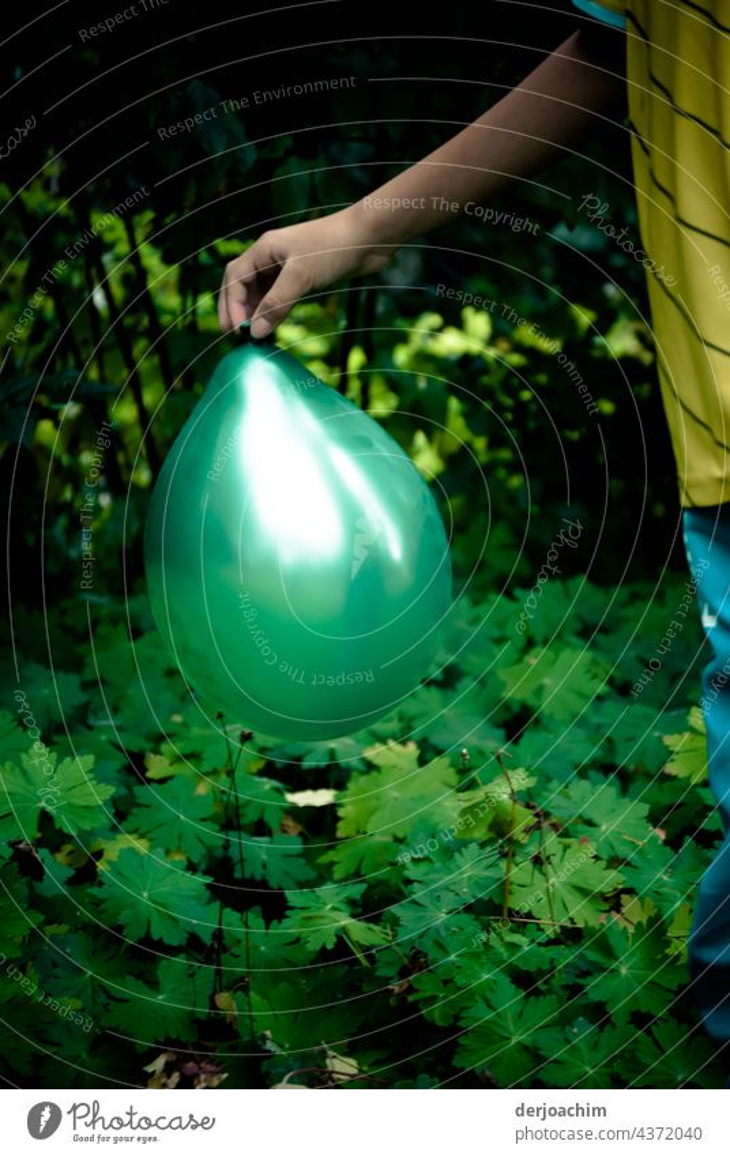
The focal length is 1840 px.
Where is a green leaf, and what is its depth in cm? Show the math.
Pixel: (398, 794)
Opposite edges: (339, 812), (456, 776)
Size in the image = √((456 − 339)² + (812 − 776)²) = 122 px
Actual size ≈ 9.9 cm
Distance from the camera = focal length × actual size / size in the image = 1840 × 9.9 / 122 = 149.3 cm
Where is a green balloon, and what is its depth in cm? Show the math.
Pixel: (294, 553)
Opposite edges: (245, 343), (338, 735)
Size in the image = √((338 − 245)² + (735 − 343)²) = 403 px
Actual size ≈ 26.7 cm
Distance from the camera = focal length × actual size / size in the image = 1840 × 26.7 / 403 = 121.9 cm
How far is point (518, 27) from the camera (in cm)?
180.4
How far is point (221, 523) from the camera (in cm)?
120.2
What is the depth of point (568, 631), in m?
1.917
